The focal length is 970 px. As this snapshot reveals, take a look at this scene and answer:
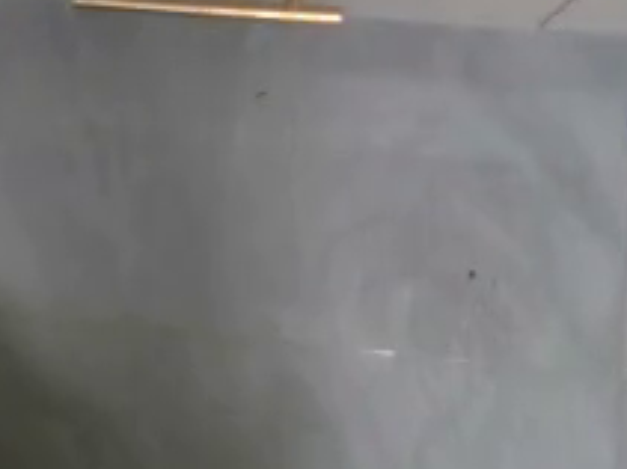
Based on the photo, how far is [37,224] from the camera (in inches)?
28.28

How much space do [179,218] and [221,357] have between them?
0.354 ft

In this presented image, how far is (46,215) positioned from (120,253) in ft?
0.21

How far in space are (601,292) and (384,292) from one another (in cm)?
16.2

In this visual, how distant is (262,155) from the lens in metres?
0.73

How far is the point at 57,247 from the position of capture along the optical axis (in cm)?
72.1

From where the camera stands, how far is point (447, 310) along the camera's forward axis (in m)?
0.76

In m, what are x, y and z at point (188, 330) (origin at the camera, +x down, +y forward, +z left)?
(0.071, 0.734, 0.095)

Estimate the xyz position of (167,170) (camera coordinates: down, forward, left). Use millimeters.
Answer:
(-48, 728, 111)

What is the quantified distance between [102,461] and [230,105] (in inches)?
11.12

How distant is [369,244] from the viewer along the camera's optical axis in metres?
0.75

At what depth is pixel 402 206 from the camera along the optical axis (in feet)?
2.45

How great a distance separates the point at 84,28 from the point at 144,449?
0.32 meters

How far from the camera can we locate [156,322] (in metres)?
0.73

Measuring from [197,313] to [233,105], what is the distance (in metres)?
0.16

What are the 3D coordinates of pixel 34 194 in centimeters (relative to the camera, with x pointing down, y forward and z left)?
(-3.0, 71.7, 21.1)

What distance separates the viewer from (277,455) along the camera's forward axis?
73.8cm

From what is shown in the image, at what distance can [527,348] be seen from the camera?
0.77 metres
